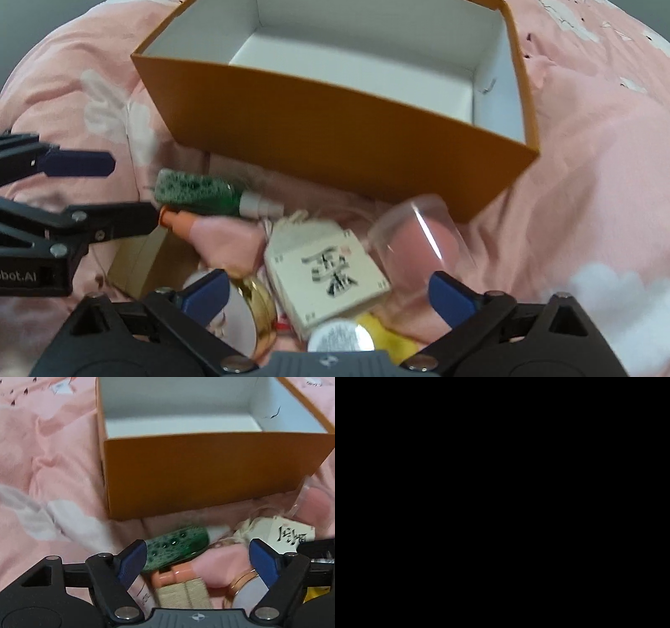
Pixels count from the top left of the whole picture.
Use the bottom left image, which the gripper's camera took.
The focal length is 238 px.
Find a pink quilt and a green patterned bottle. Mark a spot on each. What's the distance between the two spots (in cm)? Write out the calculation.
Pink quilt: at (21, 452), depth ≈ 22.4 cm
Green patterned bottle: at (177, 545), depth ≈ 23.2 cm
Difference across the image ≈ 21.6 cm
Depth difference = 23.2 − 22.4 = 0.8 cm
Distance = √(difference across the image² + depth difference²) = √(21.6² + 0.8²) = 21.6 cm
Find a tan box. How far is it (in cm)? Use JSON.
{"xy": [183, 593], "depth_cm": 18.6}
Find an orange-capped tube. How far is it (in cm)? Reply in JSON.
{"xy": [177, 575], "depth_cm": 22.0}
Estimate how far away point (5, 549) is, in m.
0.126
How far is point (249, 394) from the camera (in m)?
0.440
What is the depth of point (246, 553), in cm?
24.3
